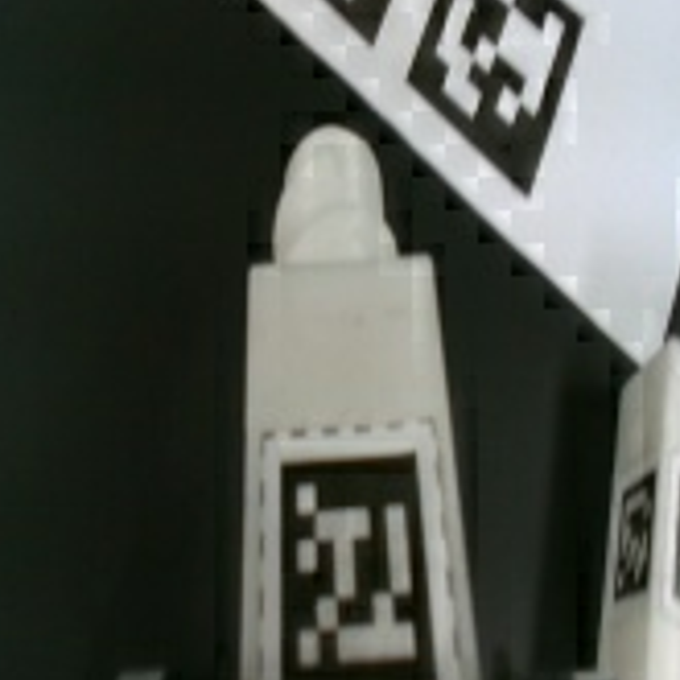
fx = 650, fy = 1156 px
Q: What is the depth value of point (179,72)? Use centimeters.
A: 22.1 centimeters
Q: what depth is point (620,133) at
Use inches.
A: 9.0 inches
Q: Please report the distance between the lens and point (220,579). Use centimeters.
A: 19.0 centimeters
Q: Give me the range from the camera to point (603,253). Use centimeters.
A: 21.8 centimeters
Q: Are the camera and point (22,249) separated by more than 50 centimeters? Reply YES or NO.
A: NO
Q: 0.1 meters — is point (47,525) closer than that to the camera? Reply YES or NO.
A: NO
